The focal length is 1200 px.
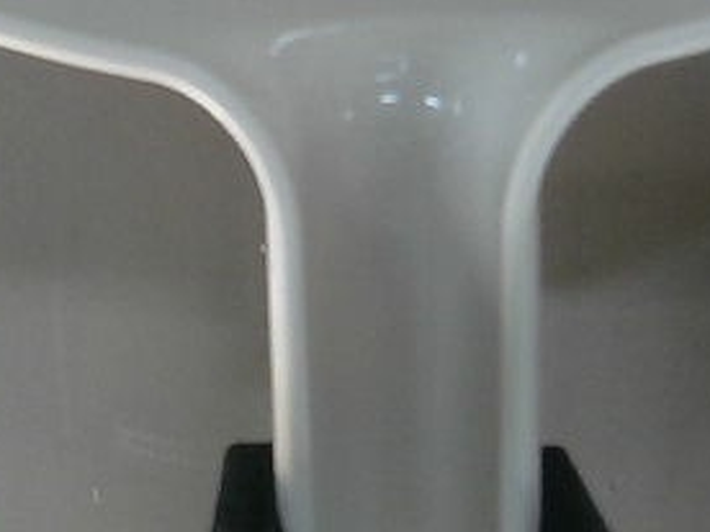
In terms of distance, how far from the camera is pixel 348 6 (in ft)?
0.507

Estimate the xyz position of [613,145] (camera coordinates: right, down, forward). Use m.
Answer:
(0.042, -0.020, 0.196)

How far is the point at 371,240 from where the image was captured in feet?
0.476

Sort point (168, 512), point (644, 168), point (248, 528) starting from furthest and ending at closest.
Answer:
point (168, 512) > point (644, 168) > point (248, 528)

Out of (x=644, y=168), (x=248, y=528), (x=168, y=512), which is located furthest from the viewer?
(x=168, y=512)

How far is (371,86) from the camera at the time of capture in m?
0.145

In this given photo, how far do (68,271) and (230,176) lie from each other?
3.3 centimetres

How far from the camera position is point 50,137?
0.653 feet

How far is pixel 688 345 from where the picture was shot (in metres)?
0.207

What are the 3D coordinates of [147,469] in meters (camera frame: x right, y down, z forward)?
(-0.037, 0.037, 0.217)

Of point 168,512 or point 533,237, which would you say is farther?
point 168,512

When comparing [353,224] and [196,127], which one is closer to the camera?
[353,224]

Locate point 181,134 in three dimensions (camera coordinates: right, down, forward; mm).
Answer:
(-29, -22, 198)

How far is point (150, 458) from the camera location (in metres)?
0.216

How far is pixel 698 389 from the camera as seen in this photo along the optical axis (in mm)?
209

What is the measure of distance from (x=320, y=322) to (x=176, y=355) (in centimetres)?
7.1

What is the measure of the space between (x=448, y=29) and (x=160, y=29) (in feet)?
0.116

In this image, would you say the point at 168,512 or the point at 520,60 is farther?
the point at 168,512

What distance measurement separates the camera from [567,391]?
0.689 ft

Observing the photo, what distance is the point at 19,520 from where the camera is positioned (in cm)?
22.1

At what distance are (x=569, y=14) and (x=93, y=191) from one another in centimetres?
9.2

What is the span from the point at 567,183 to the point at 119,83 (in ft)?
0.247

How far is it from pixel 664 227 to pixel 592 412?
0.035m
